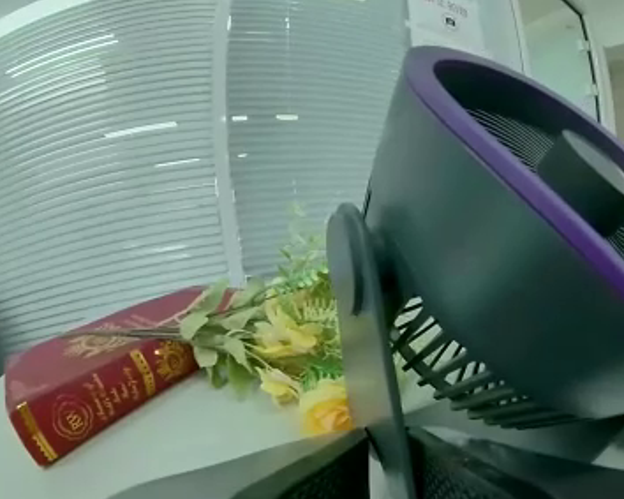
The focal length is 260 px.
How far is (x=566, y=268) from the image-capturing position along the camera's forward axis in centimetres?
3.6

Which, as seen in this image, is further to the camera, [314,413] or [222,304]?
[222,304]

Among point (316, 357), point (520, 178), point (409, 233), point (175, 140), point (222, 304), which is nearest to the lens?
point (520, 178)

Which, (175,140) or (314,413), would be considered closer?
(314,413)

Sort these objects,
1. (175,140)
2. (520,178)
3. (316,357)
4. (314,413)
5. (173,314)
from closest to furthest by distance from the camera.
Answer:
(520,178), (314,413), (316,357), (173,314), (175,140)

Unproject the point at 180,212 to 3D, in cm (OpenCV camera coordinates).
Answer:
(-30.7, -9.2, 63.8)

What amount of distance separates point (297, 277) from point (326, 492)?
0.168 m

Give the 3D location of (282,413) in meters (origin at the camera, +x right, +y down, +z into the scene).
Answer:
(-0.025, 0.112, 0.167)

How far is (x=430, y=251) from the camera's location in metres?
0.064

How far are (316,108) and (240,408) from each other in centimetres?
71.0

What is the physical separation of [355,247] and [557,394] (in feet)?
0.238

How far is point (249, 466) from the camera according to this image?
66 millimetres

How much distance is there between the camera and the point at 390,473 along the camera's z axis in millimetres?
77

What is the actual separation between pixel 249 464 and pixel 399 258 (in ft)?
0.257

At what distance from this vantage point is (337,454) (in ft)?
0.232

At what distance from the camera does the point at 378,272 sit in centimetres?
8.0

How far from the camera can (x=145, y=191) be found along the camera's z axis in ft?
2.033

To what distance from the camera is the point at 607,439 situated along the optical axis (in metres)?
0.062

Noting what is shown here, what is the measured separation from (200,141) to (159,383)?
0.575m

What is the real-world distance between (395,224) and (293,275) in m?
0.157

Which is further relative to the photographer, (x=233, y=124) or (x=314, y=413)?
(x=233, y=124)

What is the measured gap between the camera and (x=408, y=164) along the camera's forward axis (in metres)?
0.067

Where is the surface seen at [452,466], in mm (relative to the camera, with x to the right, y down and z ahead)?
(37, 62, 53)
